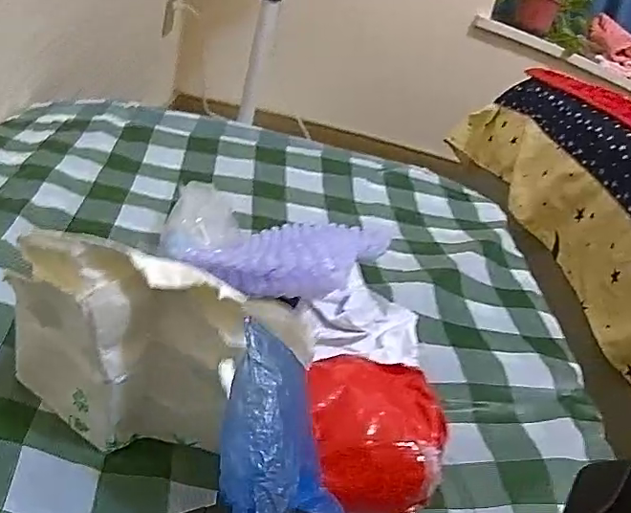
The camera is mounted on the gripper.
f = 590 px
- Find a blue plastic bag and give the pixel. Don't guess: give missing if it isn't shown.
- (263, 451)
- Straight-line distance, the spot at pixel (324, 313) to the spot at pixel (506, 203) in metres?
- 0.811 meters.
